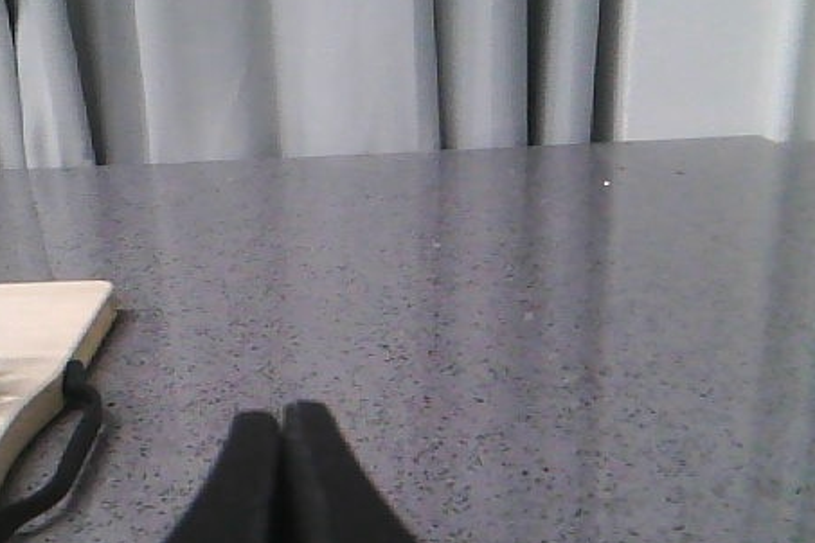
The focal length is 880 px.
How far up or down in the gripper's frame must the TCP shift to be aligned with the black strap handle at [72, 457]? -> 10.7 centimeters down
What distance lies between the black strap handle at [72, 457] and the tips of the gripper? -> 20.4 centimeters
